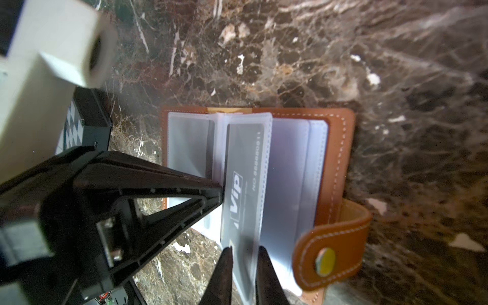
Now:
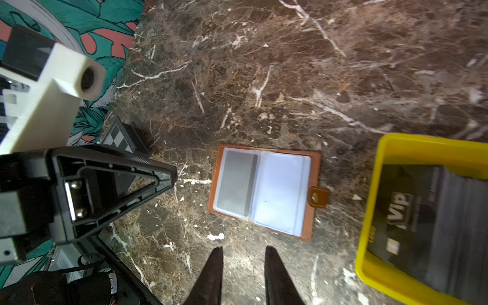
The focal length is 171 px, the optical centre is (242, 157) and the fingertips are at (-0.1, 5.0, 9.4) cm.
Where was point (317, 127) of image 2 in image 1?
[353, 33]
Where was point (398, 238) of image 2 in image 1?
out of view
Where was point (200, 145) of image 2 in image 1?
[151, 109]
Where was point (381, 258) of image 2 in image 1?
out of view
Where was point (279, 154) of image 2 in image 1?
[253, 119]
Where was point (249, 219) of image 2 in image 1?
[213, 239]
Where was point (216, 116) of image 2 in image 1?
[163, 54]
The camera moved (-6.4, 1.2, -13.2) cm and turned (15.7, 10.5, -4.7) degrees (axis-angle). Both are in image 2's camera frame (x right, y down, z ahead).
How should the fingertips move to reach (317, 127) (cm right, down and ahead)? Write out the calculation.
Match in image 1: (353, 33)
Lens distortion: small
Without the rotation = (353, 33) rotated by (-15.7, -10.5, 4.7) degrees = (308, 107)
Parallax in y = 107 - 127 = -20 px
Pixels from centre = 107 - 157 = -50 px
Depth = (focal length * move down - pixels from centre * move ahead) / parallax = (171 * 1.2 - (-50) * (-13.2)) / (-20) = (205.2 - 660) / (-20) = -454.8 / (-20) = 22.7 cm
Right of the camera ≈ 10.1 cm
Down from the camera ≈ -3.8 cm
From the fingertips = (right, down, depth) - fingertips = (10.1, -3.8, 22.7) - (-0.1, 5.0, 9.4) = (10.2, -8.8, 13.3) cm
If I closed now, would that point be between the fingertips? no
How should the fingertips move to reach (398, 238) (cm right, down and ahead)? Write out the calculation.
Match in image 1: out of view, so can't triangulate
Depth by eye ≈ 15.7 cm
Right of the camera ≈ 14.4 cm
Down from the camera ≈ 6.9 cm
From the fingertips = (right, down, depth) - fingertips = (14.4, 6.9, 15.7) - (-0.1, 5.0, 9.4) = (14.5, 1.9, 6.3) cm
If I closed now, would that point be between the fingertips? no
